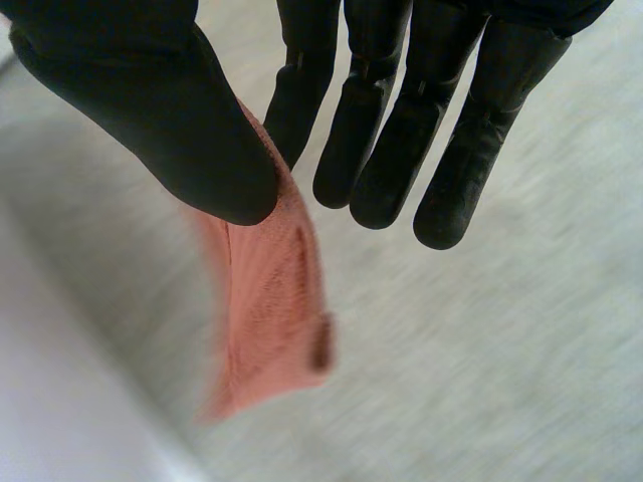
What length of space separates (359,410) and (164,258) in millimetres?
372

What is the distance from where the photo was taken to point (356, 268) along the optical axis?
56.6cm

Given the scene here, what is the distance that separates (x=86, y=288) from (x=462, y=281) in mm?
584

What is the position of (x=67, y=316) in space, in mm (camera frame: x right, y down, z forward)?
(-380, 120, 597)

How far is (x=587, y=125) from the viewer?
0.539 m

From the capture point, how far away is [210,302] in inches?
23.53

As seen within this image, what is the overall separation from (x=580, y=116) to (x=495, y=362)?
14.01 inches

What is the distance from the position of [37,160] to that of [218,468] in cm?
62.0

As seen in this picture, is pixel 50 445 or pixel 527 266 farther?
pixel 527 266

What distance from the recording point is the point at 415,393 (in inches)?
20.36

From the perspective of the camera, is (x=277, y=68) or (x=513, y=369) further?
(x=277, y=68)

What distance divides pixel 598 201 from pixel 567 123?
117 mm

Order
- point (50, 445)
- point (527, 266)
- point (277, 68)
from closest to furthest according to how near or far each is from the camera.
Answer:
point (50, 445), point (527, 266), point (277, 68)

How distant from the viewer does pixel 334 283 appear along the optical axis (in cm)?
56.9

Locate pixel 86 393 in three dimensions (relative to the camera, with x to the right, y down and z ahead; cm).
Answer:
(-30.0, 20.2, 50.8)

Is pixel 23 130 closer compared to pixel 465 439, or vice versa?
pixel 465 439

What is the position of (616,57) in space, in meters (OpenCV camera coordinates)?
(0.417, -0.252, 0.548)

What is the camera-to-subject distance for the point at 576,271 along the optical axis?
506mm

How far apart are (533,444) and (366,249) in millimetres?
319

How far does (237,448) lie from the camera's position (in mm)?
545

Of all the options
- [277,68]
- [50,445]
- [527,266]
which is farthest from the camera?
[277,68]

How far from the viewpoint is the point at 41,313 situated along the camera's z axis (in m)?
0.560

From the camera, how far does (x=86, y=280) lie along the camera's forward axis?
646 mm
